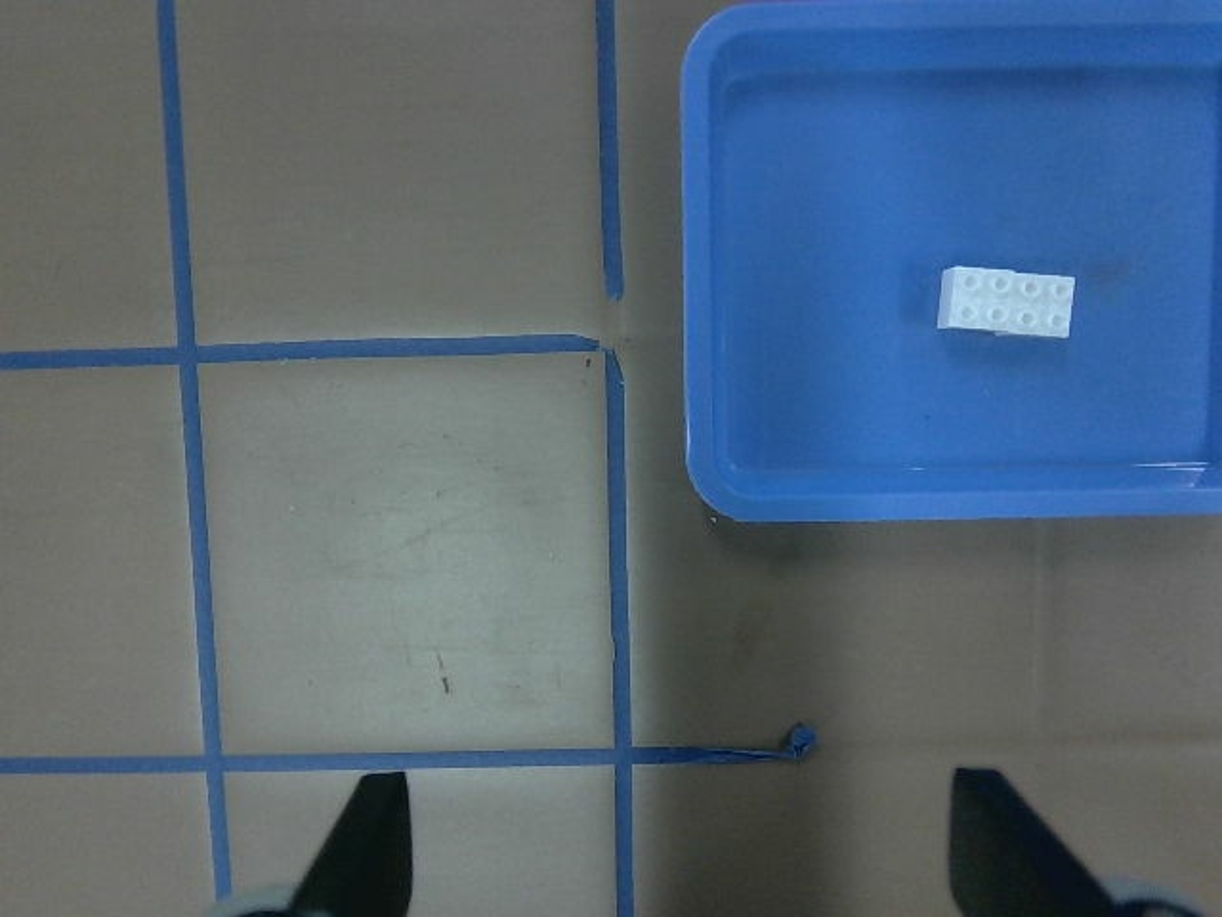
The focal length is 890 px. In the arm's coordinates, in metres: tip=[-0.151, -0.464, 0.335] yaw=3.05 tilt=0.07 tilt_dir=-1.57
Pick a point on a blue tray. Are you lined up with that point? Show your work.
Blue tray: pixel (875, 144)
Where the gripper would land: (647, 533)
Error right in the picture ≈ 0.128 m
Error up in the picture ≈ 0.212 m
Picture right, in the arm's axes = (cos(yaw), sin(yaw)) = (cos(3.05), sin(3.05)) = (-0.996, 0.091)
Picture up, in the arm's axes = (-sin(yaw), cos(yaw)) = (-0.091, -0.996)
Move = error right * picture right + error up * picture up = 0.128 * (-0.996, 0.091) + 0.212 * (-0.091, -0.996) = (-0.147, -0.200) m
Target = tip + move = (-0.151, -0.464) + (-0.147, -0.200) = (-0.298, -0.664) m
Distance to move = sqrt((-0.147)^2 + (-0.200)^2) = 0.248 m
Lined up (within 0.02 m)? 0.248 >= 0.02, so no
